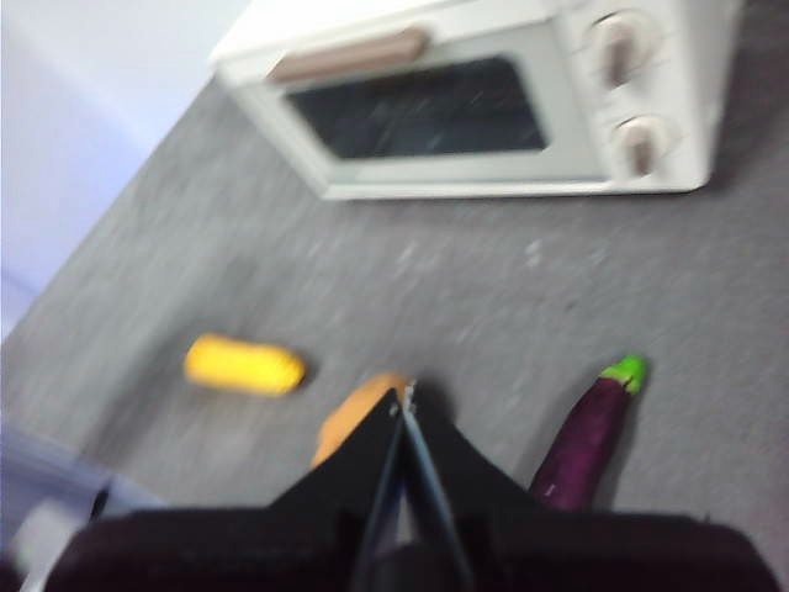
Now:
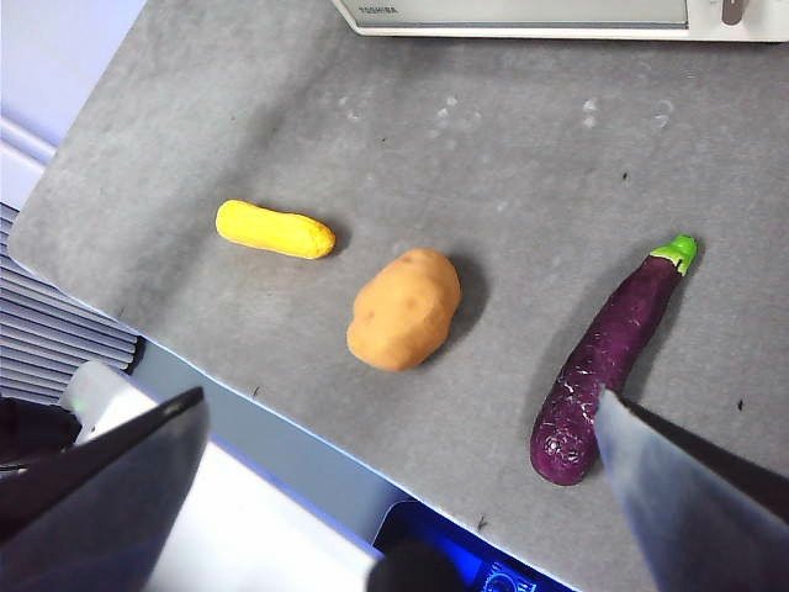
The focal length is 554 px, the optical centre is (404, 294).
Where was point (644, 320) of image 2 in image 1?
[602, 437]
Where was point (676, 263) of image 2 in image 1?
[623, 382]
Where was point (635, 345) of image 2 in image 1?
[596, 462]
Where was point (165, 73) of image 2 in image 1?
[148, 231]
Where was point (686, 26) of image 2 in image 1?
[605, 179]
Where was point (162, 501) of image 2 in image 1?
on the gripper
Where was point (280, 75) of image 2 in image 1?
[256, 230]
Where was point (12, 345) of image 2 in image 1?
out of view
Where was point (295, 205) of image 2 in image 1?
[266, 341]
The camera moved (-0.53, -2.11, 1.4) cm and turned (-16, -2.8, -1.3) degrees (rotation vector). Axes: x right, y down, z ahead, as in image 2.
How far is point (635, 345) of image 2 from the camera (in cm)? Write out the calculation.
Same point in image 1: (596, 462)
Lens distortion: small
With the camera's turn undone = (596, 462) rotated by (16, 2.8, 1.3) degrees = (616, 308)
Shift in y = 308 - 345 = -37 px
Pixels from centre = 308 - 294 = 14 px
Depth = (focal length · move down - pixels from centre · move ahead) / shift = (554 · (-2.11) - 14 · 1.4) / (-37) = (-1168.94 - 19.6) / (-37) = -1188.54 / (-37) = 32.1 cm
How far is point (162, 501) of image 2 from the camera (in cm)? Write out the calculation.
Same point in image 1: it moves with the camera, so can't triangulate
Estimated depth ≈ 10.8 cm
